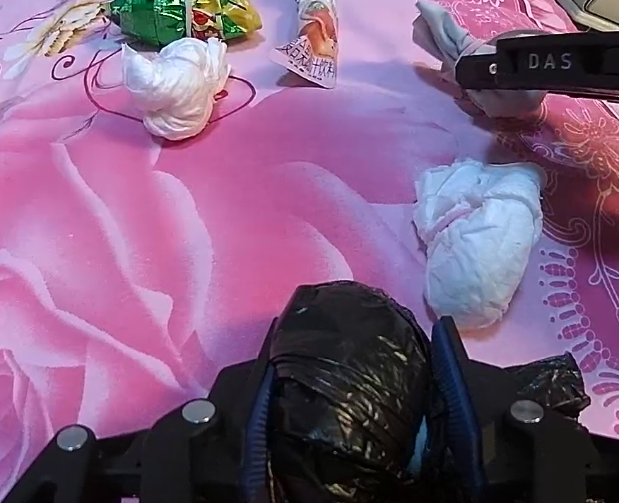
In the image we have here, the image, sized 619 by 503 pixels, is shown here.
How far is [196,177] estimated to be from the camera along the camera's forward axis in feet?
0.619

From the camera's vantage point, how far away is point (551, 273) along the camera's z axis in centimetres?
16.2

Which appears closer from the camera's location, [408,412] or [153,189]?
[408,412]

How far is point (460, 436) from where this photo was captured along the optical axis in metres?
0.078

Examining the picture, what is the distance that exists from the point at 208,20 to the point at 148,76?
10.2cm

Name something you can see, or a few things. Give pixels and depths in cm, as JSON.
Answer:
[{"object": "white tissue wad", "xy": [174, 85], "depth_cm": 17.8}, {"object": "pink bedspread", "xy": [44, 220], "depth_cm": 16.3}, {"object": "orange snack packet", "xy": [312, 36], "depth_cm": 24.4}]

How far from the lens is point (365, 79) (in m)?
0.245

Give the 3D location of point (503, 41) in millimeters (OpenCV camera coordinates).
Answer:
(73, -80, 140)

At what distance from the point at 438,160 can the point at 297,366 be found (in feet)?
0.444

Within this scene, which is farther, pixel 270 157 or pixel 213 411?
pixel 270 157

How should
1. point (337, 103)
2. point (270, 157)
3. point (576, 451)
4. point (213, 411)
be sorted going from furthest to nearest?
1. point (337, 103)
2. point (270, 157)
3. point (213, 411)
4. point (576, 451)

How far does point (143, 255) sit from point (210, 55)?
5.01 inches

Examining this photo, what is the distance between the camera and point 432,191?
0.161m

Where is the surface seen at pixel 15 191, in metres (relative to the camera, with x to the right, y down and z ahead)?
(-0.141, -0.025, 0.171)

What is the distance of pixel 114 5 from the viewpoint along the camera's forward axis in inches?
9.09

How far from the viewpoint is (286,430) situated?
0.088 m

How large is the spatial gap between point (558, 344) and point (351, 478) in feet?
0.350

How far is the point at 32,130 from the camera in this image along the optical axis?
20.3 centimetres
